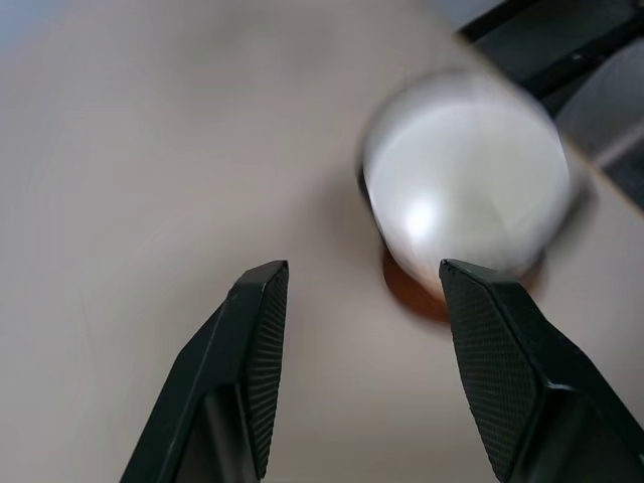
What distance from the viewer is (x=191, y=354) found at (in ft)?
0.21

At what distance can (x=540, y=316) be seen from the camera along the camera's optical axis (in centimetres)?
6.7

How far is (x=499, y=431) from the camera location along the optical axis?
0.07m

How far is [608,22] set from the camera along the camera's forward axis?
2.928ft

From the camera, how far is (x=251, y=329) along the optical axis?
6.6 centimetres

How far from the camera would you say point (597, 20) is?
0.90 metres

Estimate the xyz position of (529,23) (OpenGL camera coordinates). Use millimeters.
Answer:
(490, 519, -922)

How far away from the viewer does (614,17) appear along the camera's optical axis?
0.89 m

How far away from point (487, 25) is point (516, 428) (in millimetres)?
1083

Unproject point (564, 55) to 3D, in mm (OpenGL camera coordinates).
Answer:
(548, 425, -885)

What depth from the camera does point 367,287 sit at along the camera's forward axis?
28.2cm

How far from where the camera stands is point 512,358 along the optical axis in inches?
2.51

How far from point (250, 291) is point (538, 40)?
1097mm

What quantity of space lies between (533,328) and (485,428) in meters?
0.03

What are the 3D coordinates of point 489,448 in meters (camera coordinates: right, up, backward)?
(0.032, -0.040, -0.076)
